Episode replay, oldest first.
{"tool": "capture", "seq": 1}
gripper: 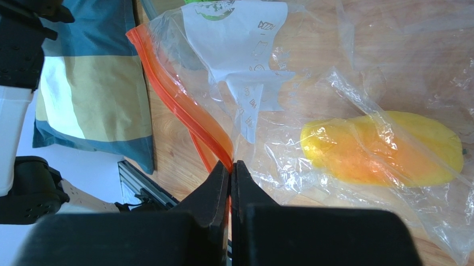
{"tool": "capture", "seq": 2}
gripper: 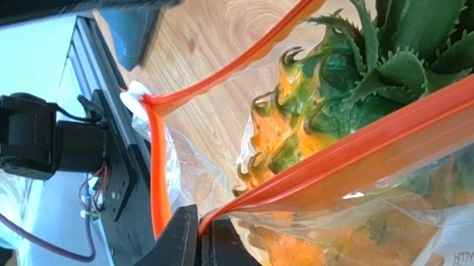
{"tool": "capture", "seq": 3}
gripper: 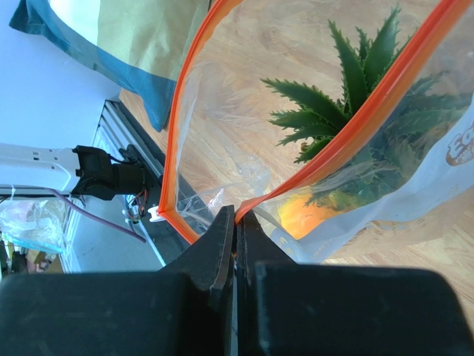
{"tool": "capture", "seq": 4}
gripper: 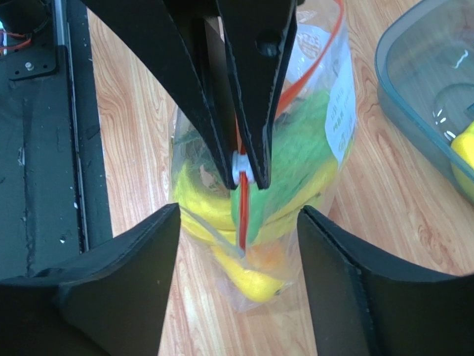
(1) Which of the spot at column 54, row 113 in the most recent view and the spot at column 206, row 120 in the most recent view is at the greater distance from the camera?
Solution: spot at column 54, row 113 in the most recent view
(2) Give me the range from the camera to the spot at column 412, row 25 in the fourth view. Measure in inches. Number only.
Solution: 15.0
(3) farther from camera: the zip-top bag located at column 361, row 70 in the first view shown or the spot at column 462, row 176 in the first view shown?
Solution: zip-top bag located at column 361, row 70 in the first view shown
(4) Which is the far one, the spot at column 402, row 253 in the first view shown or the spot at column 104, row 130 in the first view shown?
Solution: spot at column 104, row 130 in the first view shown
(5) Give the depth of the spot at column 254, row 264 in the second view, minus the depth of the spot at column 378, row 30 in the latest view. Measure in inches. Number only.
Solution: -14.5
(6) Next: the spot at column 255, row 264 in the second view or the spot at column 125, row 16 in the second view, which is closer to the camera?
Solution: spot at column 255, row 264 in the second view
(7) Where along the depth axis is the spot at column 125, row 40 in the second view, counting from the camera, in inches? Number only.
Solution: 21.7
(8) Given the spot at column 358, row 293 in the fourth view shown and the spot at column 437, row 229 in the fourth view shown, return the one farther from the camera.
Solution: spot at column 437, row 229 in the fourth view shown
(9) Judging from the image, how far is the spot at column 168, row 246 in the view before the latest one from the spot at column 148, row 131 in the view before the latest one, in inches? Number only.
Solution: 9.8
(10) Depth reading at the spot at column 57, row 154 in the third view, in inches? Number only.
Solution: 20.9
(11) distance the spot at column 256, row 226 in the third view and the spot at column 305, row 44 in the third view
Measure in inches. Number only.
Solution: 13.6
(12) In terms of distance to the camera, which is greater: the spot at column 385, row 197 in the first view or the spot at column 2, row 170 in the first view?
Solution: spot at column 2, row 170 in the first view
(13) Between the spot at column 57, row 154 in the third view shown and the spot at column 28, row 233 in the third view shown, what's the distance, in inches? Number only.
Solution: 27.7
